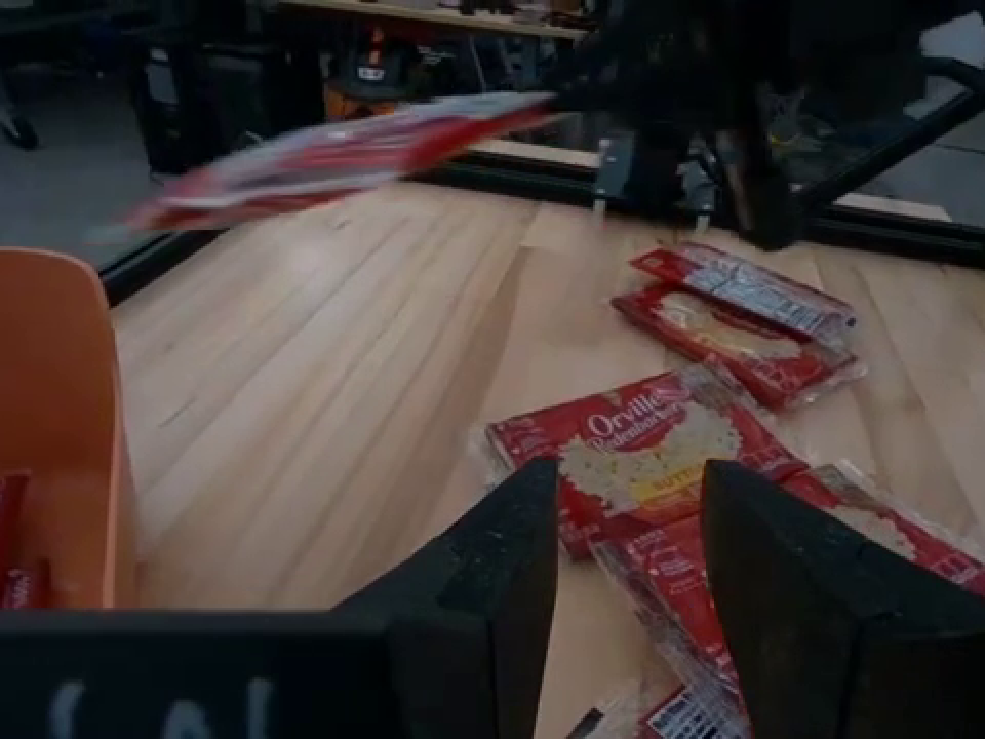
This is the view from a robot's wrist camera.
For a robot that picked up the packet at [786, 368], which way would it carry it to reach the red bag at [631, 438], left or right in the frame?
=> left
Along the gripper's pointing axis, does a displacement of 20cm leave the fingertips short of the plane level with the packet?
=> yes
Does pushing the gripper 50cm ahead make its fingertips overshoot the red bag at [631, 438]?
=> yes
